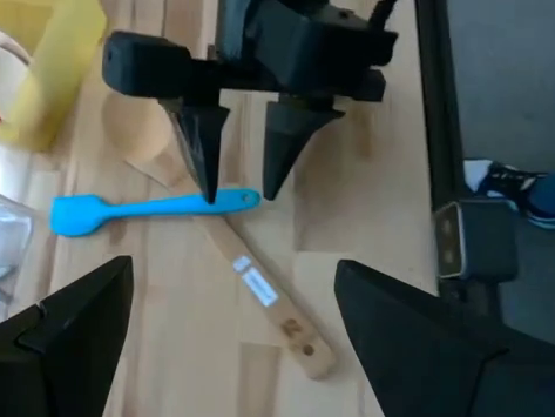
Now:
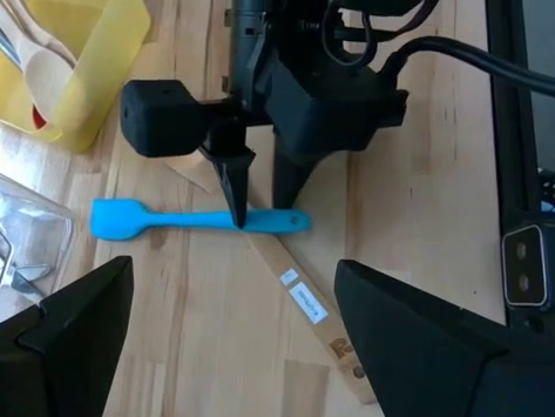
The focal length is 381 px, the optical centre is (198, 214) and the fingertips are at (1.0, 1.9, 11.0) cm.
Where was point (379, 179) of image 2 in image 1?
[324, 165]
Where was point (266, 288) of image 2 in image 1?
[222, 275]
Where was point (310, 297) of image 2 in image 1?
[262, 281]
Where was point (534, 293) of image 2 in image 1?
[456, 264]
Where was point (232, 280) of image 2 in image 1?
[188, 268]
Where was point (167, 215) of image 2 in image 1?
[125, 206]
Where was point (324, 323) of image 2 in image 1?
[275, 306]
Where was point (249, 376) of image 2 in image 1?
[206, 361]
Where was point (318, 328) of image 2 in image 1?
[269, 310]
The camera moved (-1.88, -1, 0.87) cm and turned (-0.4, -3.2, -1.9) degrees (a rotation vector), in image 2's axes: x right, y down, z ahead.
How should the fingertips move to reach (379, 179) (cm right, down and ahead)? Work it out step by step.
Same point in image 1: (324, 165)
Lens distortion: small
With the camera's turn undone = (324, 165) rotated by (0.4, 3.2, 1.9) degrees = (350, 166)
Disparity in x = 350 - 379 = -29 px
Pixels from centre = 350 - 198 = 152 px
Depth = (focal length × move right - pixels from centre × move ahead) / disparity = (381 × (-1.88) - 152 × 0.87) / (-29) = (-716.28 - 132.24) / (-29) = -848.52 / (-29) = 29.3 cm
Right of the camera = (x - centre x) × depth / focal length = (379 - 198) × 29.3 / 381 = 13.9 cm
Down from the camera = (y - centre y) × depth / focal length = (179 - 214) × 29.3 / 381 = -2.7 cm
From the fingertips = (right, down, depth) - fingertips = (13.9, -2.7, 29.3) - (1.0, 1.9, 11.0) = (12.9, -4.6, 18.3) cm
Is that point where the fingertips would close? no
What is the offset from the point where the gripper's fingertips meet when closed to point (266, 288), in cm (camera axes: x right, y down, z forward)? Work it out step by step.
Same point in image 1: (222, 275)
Lens distortion: small
With the camera's turn undone = (222, 275) rotated by (0.4, 3.2, 1.9) degrees = (241, 274)
Disparity in x = 241 - 266 = -25 px
Pixels from centre = 241 - 198 = 43 px
Depth = (focal length × move right - pixels from centre × move ahead) / disparity = (381 × (-1.88) - 43 × 0.87) / (-25) = (-716.28 - 37.41) / (-25) = -753.69 / (-25) = 30.1 cm
Right of the camera = (x - centre x) × depth / focal length = (266 - 198) × 30.1 / 381 = 5.4 cm
Down from the camera = (y - centre y) × depth / focal length = (288 - 214) × 30.1 / 381 = 5.8 cm
From the fingertips = (right, down, depth) - fingertips = (5.4, 5.8, 30.1) - (1.0, 1.9, 11.0) = (4.4, 3.9, 19.1) cm
Is that point where the fingertips would close? no
